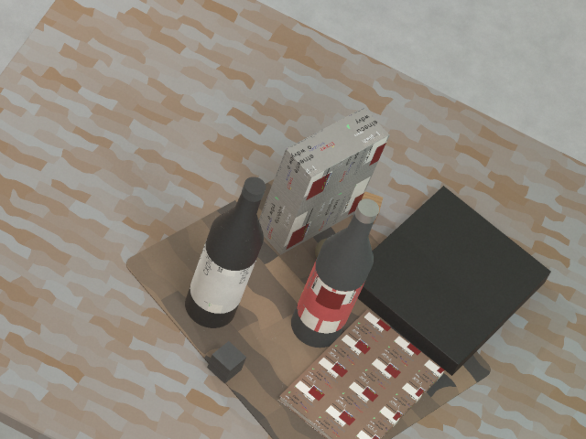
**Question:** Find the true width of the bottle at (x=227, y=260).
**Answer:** 0.08 metres.

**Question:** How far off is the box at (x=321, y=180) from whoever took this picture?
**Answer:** 3.20 metres.

